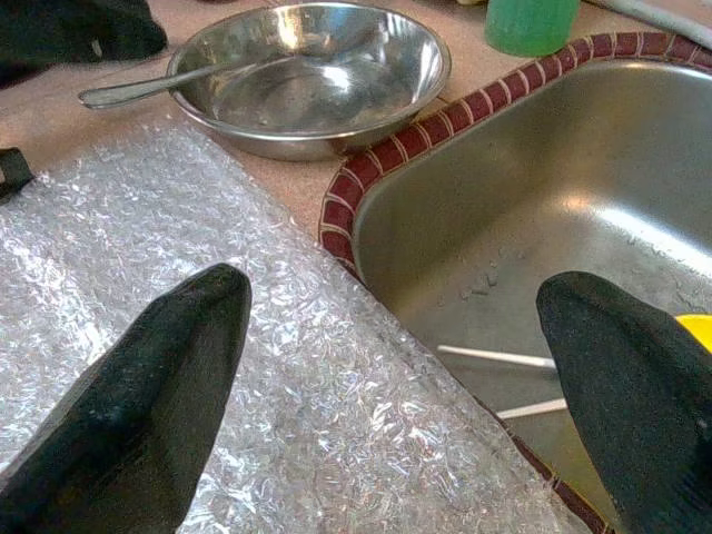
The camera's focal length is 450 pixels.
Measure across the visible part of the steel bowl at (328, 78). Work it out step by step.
Actual size ≈ 15.1 cm
Opposite edges: (174, 98), (449, 64)
Size in the image = sqrt((449 - 174)^2 + (98 - 64)^2) = 277 px
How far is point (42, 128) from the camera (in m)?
0.272
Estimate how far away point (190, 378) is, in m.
0.068
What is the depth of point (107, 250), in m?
0.182
